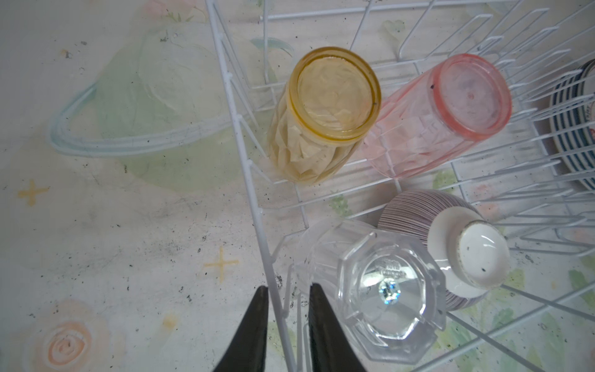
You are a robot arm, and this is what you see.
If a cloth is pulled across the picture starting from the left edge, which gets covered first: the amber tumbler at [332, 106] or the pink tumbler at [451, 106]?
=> the amber tumbler
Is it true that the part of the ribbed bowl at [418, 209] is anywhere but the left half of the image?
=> yes
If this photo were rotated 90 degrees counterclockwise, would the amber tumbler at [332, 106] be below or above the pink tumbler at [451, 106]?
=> below
